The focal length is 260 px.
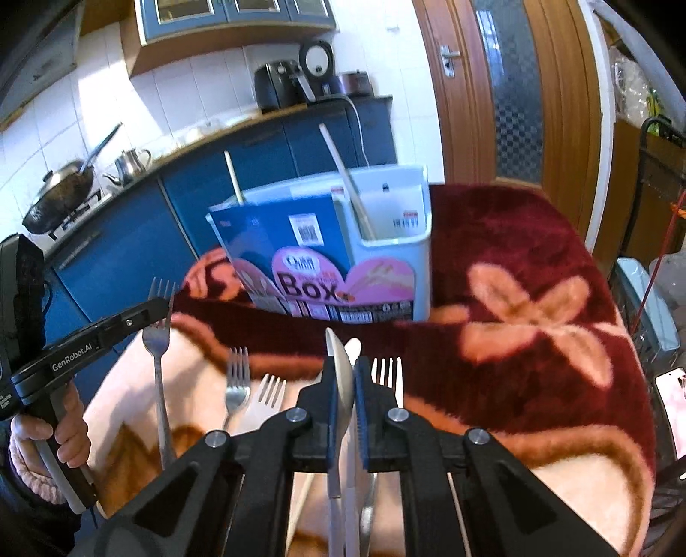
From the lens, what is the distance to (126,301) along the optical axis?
1.750 feet

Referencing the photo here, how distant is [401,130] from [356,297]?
56.85 inches

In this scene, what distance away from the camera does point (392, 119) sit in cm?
122.7

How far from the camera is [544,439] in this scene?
10.9cm

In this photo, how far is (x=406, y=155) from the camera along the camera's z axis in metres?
1.347

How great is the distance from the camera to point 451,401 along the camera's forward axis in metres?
0.151

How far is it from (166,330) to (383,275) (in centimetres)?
18.2

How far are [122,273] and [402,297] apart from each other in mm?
702

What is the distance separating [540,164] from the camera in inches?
35.17

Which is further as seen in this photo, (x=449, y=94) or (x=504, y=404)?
(x=449, y=94)

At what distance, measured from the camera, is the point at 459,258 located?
0.841 ft

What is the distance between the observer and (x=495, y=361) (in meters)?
0.162

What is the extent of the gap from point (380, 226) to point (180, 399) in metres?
0.242

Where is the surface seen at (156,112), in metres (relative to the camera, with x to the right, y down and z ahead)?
(-0.825, -0.816, 0.709)

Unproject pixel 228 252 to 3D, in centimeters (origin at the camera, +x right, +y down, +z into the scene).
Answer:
(-10.7, -4.2, 22.5)

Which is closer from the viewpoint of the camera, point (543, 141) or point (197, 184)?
point (197, 184)

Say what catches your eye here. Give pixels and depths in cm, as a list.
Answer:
- white spoon (343, 377): 10.4 cm
- floral blanket (536, 326): 17.6 cm
- metal fork (160, 339): 17.7 cm
